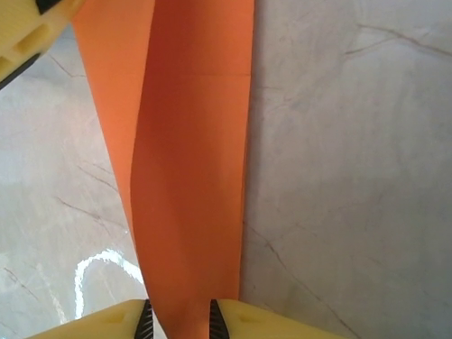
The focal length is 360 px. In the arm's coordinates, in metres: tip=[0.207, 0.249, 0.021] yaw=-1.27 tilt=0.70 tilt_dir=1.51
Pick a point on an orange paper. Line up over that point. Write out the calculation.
Orange paper: at (164, 31)
Where the gripper would land: (189, 310)
Error right in the picture ≈ -0.006 m
Error up in the picture ≈ 0.072 m
Picture right, in the arm's axes = (cos(yaw), sin(yaw)) = (cos(-1.27), sin(-1.27)) = (0.296, -0.955)
Picture up, in the arm's axes = (-sin(yaw), cos(yaw)) = (0.955, 0.296)
Move = error right × picture right + error up × picture up = -0.006 × (0.296, -0.955) + 0.072 × (0.955, 0.296) = (0.067, 0.027) m
Goal = tip + move = (0.207, 0.249) + (0.067, 0.027) = (0.274, 0.276) m
Length of the move = √(0.067² + 0.027²) = 0.072 m
Lined up before the move (within 0.02 m)? 0.072 ≥ 0.02, so no
